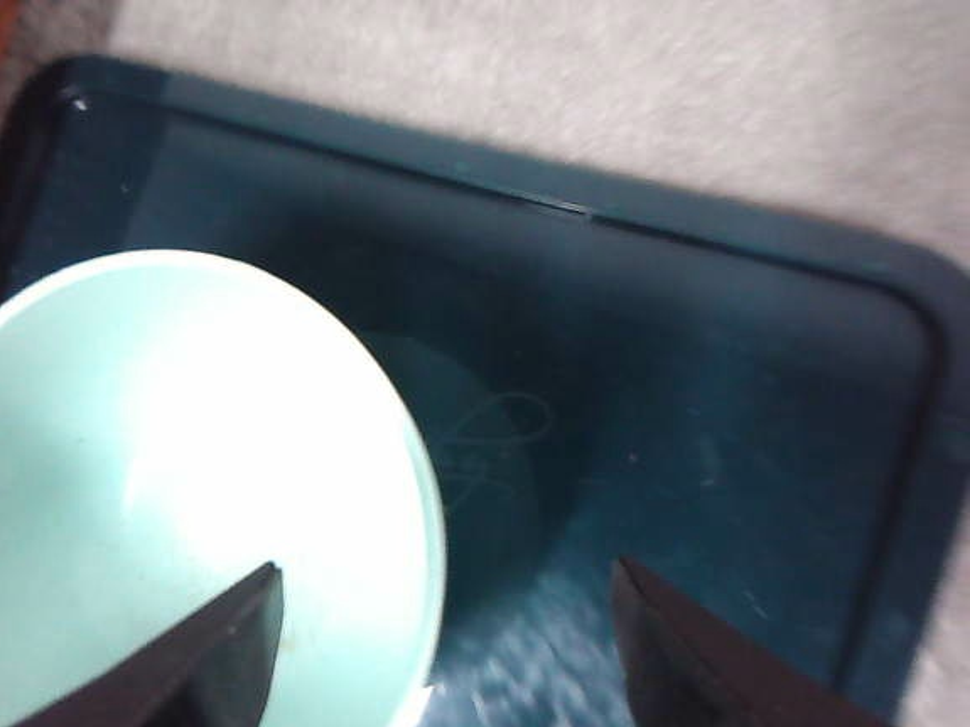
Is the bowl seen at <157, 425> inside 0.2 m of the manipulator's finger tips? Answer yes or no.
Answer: yes
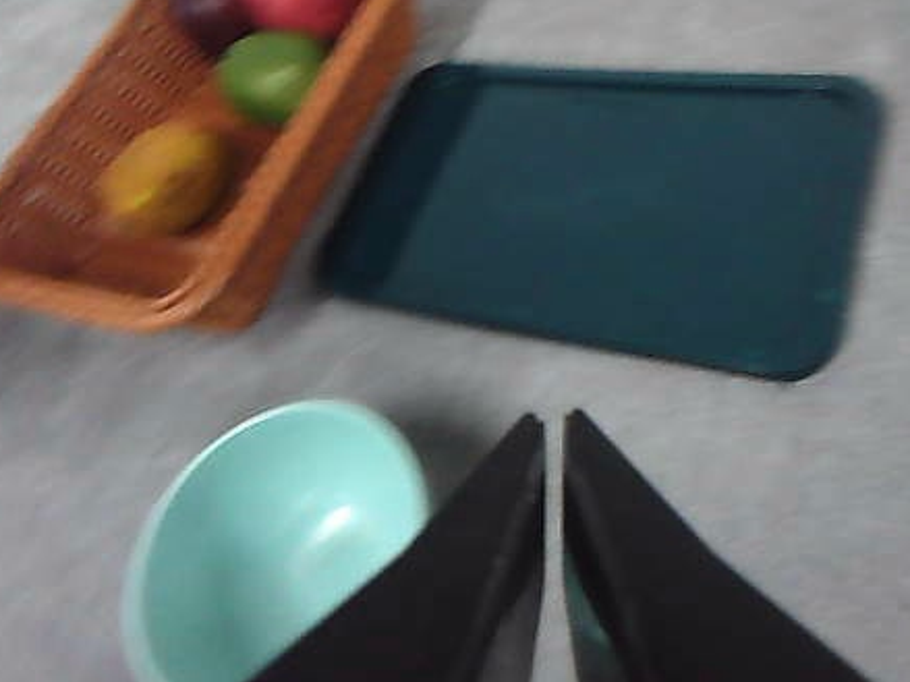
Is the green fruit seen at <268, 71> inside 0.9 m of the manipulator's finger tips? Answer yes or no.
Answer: yes
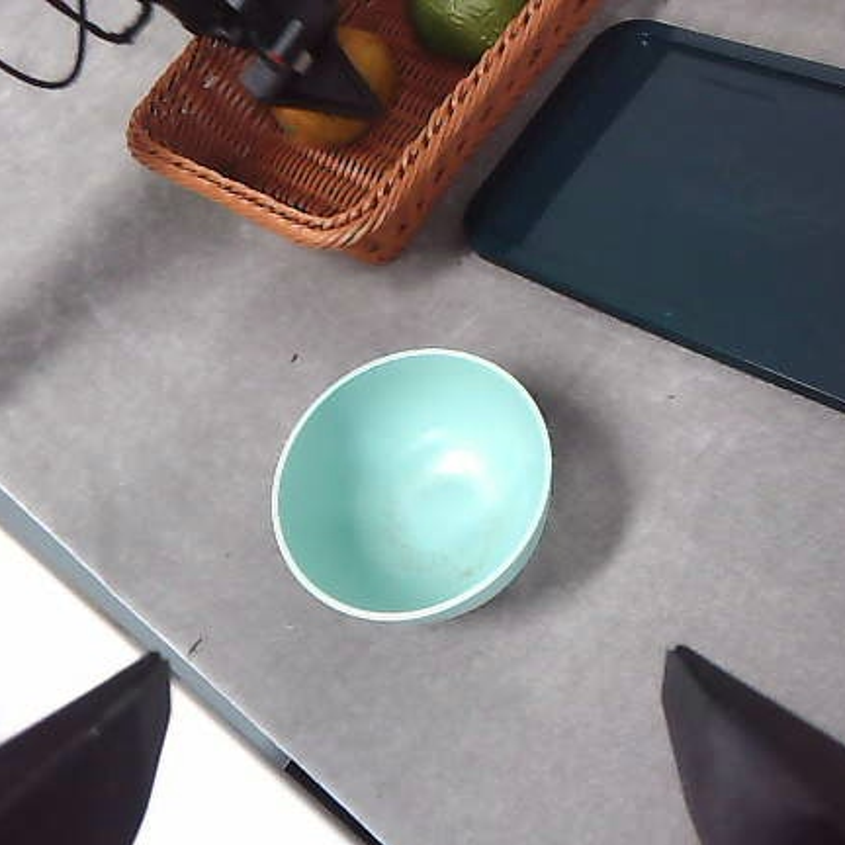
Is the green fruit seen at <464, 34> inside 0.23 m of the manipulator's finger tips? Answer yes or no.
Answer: no
